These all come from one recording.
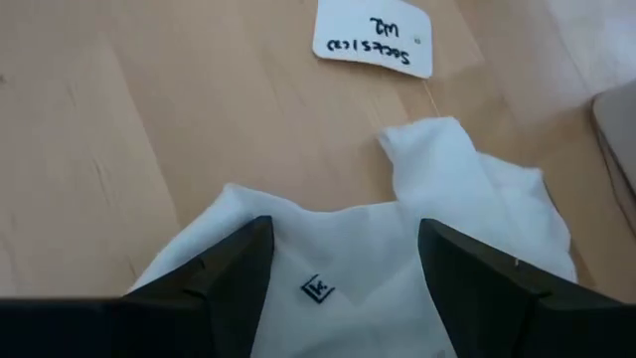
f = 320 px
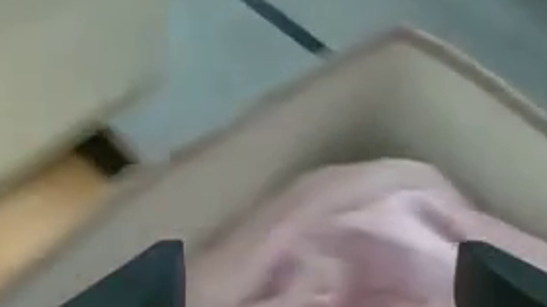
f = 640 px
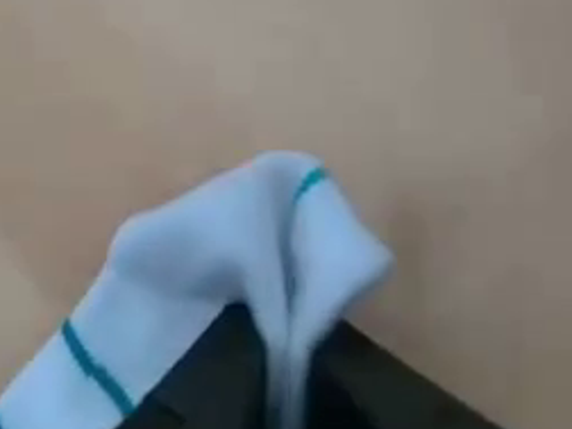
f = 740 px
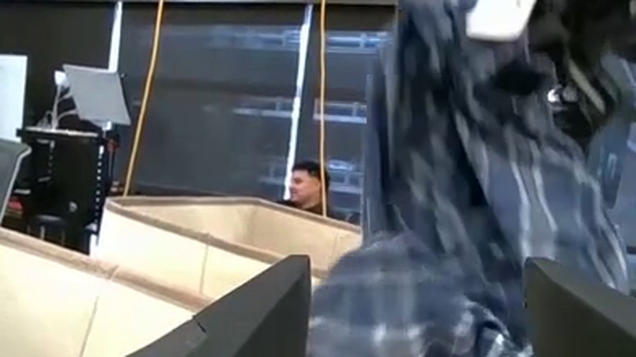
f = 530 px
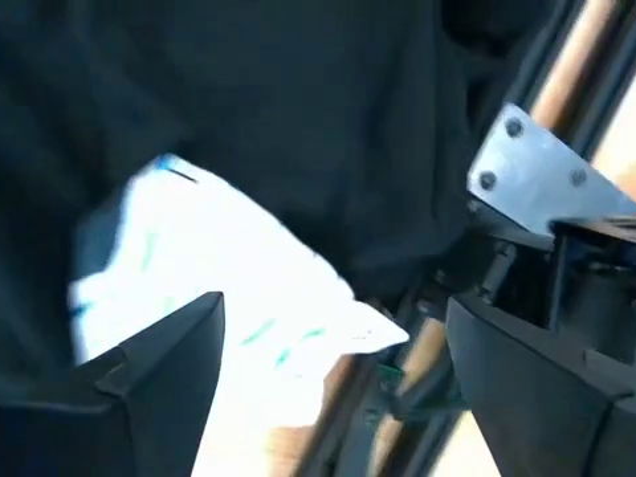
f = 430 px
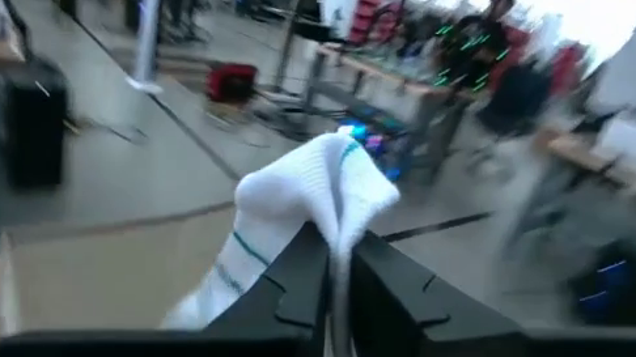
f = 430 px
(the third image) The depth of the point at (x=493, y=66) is 0.133 meters.
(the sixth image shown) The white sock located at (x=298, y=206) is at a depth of 0.104 meters.
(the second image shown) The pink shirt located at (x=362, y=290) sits 0.275 meters from the camera.
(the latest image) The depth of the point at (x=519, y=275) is 2.587 meters.
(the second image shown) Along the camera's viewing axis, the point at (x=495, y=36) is 2.188 meters out.
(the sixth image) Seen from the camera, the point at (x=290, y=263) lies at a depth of 0.079 meters.
